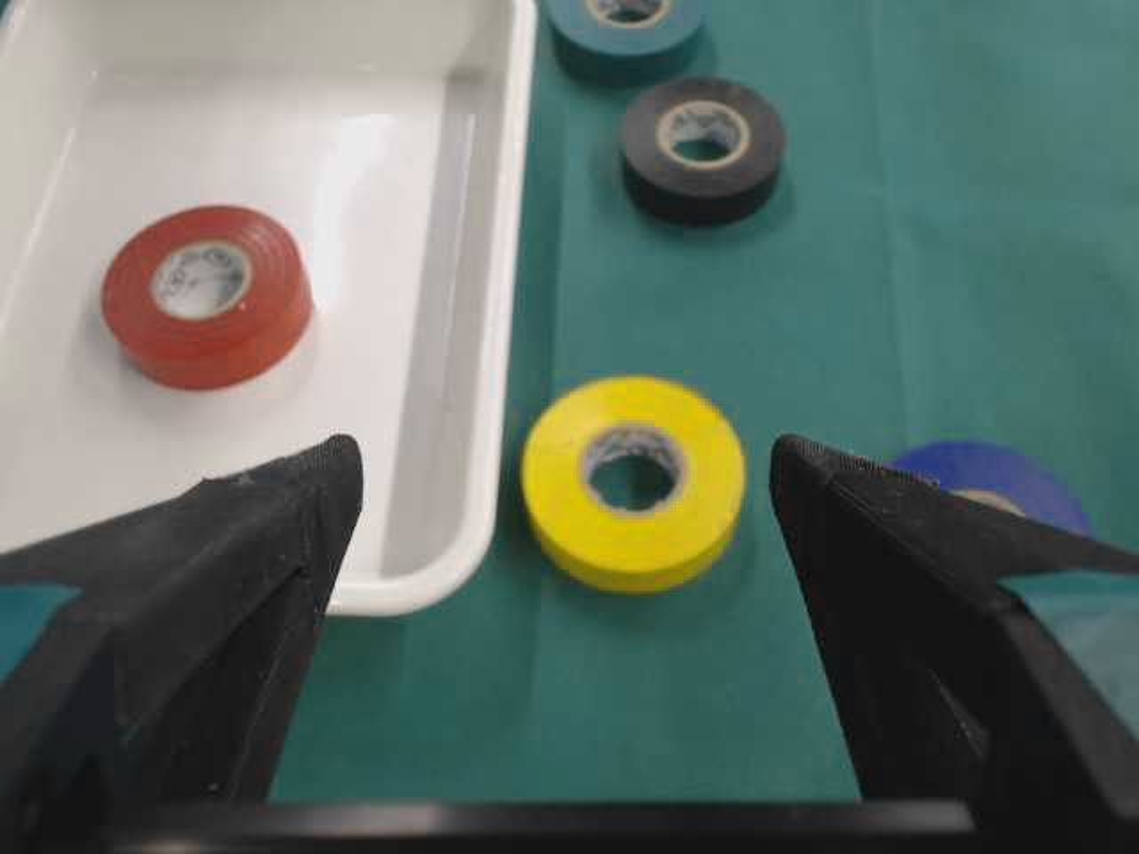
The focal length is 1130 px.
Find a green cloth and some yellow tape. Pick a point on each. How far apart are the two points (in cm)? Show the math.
Green cloth: at (1090, 609), depth ≈ 9.6 cm
Yellow tape: at (614, 550), depth ≈ 36.7 cm
Gap across the image ≈ 3.7 cm
Depth gap = 36.7 - 9.6 = 27.1 cm
Distance = √(gap across the image² + depth gap²) = √(3.7² + 27.1²) = 27.4 cm
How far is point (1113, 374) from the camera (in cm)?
41.8
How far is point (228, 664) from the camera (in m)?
0.134
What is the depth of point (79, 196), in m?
0.475
